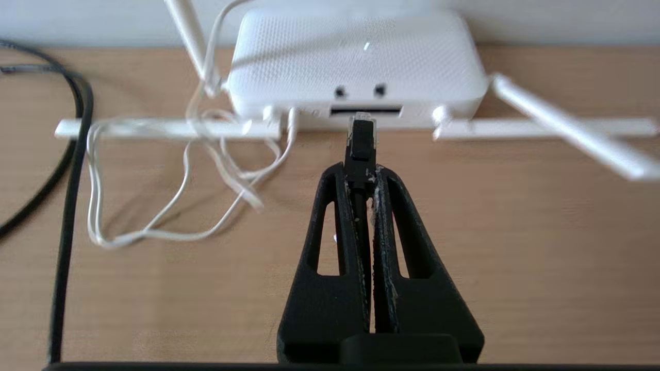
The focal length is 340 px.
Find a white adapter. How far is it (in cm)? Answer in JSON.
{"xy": [340, 65], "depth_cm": 26.4}
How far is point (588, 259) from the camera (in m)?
0.235
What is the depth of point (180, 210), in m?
0.239
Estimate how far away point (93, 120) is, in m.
0.284
